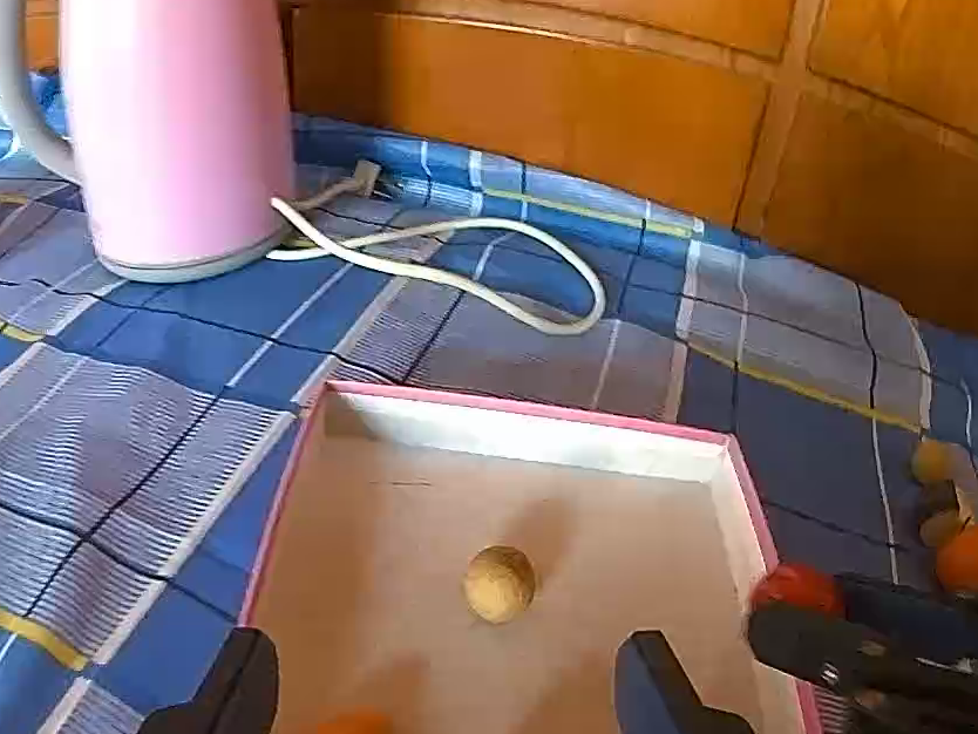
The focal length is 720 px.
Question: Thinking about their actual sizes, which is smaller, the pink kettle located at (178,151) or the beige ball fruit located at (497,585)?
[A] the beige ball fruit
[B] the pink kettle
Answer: [A] the beige ball fruit

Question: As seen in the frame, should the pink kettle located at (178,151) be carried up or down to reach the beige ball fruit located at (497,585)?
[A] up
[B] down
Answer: [B] down

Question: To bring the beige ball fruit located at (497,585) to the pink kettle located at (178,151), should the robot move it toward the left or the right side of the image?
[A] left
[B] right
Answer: [A] left

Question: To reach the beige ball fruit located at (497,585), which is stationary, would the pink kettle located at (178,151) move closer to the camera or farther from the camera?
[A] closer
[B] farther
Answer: [A] closer

